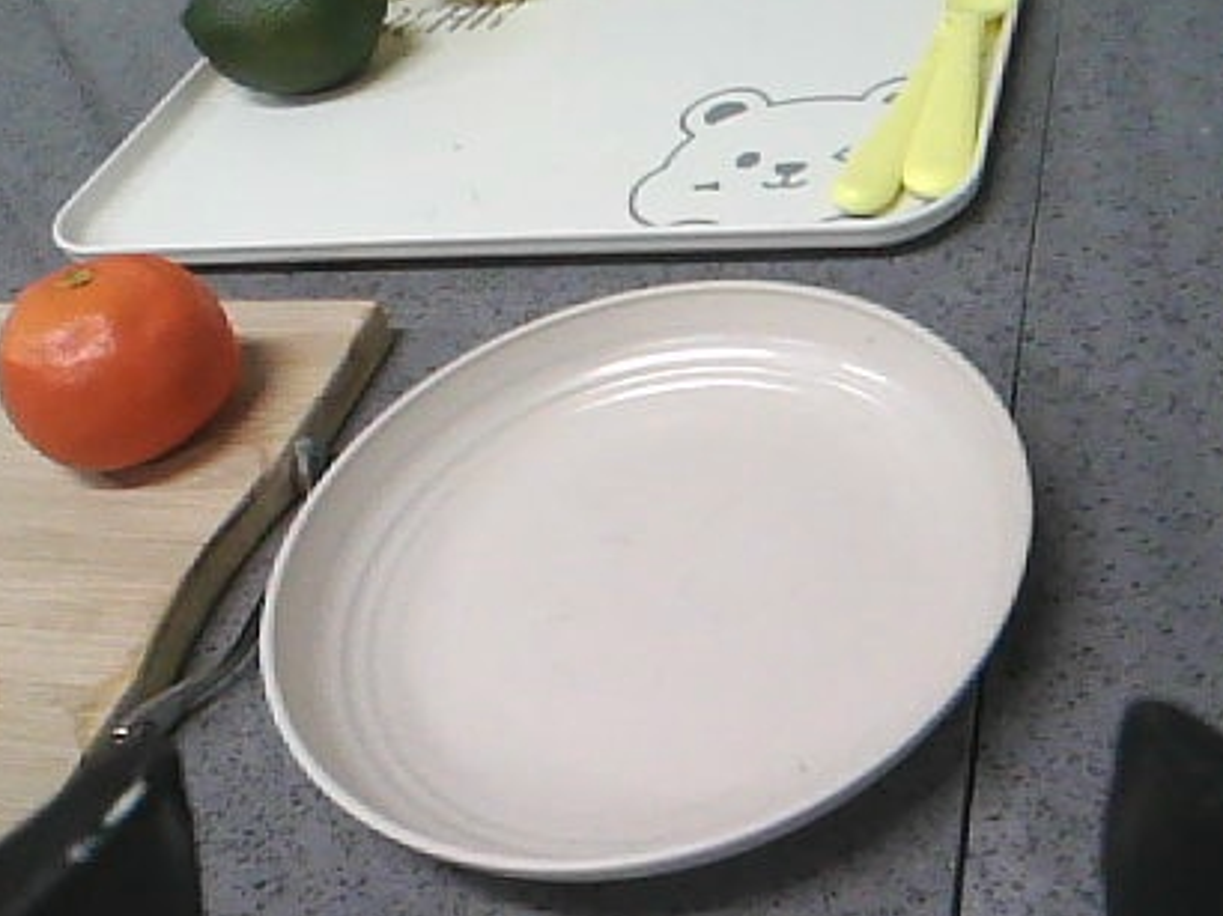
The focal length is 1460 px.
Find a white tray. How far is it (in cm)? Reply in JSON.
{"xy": [663, 96], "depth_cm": 58.1}
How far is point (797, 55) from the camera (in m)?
0.57
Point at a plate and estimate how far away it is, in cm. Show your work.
Pixel: (663, 568)
Opposite edges: (296, 758), (1000, 405)
Size in pixels = √((1000 - 296)² + (758 - 405)²) = 788 px
Actual size ≈ 19.0 cm
Distance = focal length · actual size / size in pixels = 1460 · 19.0 / 788 = 35.2 cm
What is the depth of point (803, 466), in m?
0.40
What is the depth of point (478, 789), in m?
0.35
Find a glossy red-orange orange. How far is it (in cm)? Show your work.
Pixel: (120, 356)
Opposite edges: (7, 413), (218, 308)
Size in pixels = √((218 - 7)² + (413 - 308)²) = 236 px
Actual size ≈ 7.0 cm
Distance = focal length · actual size / size in pixels = 1460 · 7.0 / 236 = 43.3 cm
